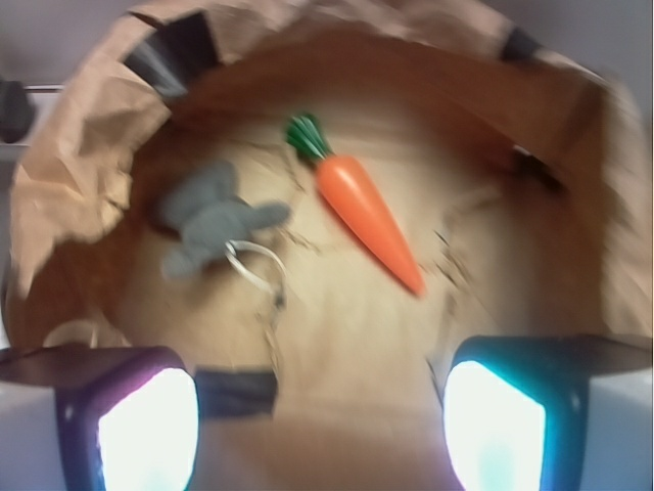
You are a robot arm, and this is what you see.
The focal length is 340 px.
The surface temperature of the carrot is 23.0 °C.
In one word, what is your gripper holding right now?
Nothing

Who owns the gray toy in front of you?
I can't tell who owns it from a photo.

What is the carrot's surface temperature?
23.0 °C

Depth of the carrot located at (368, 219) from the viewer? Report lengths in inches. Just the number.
8.8

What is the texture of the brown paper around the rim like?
The brown paper looks creased and crumpled.

